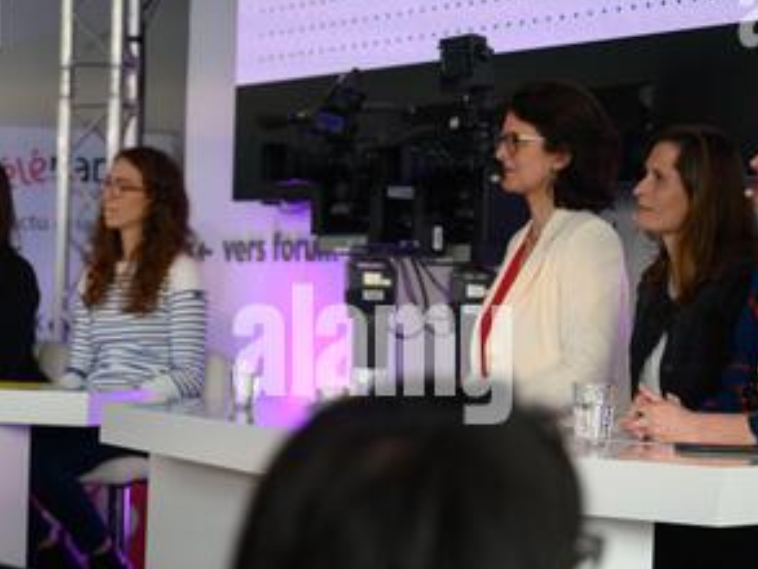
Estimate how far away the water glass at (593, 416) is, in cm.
268.0
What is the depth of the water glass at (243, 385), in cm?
334.2
